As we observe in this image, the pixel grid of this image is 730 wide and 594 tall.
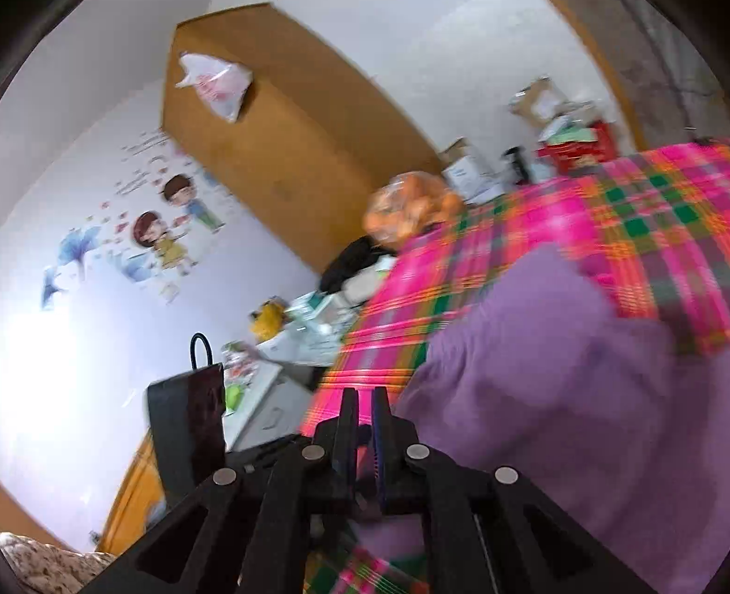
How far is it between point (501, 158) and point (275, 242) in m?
1.322

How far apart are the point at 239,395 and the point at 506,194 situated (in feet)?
3.949

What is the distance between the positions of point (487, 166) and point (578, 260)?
3.962 ft

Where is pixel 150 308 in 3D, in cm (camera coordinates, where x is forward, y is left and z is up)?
(116.7, 110.3, -3.5)

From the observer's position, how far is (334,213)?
1218 mm

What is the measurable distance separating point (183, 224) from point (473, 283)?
1551 millimetres

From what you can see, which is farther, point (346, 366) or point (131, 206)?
point (131, 206)

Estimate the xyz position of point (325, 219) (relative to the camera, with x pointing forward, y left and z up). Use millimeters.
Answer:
(1287, 183, 361)

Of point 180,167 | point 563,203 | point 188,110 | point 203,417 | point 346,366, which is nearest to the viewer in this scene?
point 203,417

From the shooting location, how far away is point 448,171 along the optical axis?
4.136 feet

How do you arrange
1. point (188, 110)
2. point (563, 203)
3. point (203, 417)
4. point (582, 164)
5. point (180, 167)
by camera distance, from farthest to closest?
point (180, 167) > point (188, 110) > point (582, 164) > point (563, 203) > point (203, 417)

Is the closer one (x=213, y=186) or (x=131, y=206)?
(x=131, y=206)

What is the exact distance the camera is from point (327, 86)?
954mm

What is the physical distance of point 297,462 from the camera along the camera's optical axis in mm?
69

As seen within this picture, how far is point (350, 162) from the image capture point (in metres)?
0.963

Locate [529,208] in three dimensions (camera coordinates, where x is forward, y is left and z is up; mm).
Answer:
(370, -249, 139)

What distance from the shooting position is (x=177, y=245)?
4.254 ft

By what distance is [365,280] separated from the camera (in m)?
0.847

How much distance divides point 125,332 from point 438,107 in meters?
1.891

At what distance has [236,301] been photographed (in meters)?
1.450

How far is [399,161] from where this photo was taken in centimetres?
111.5

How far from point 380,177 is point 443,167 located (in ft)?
1.570
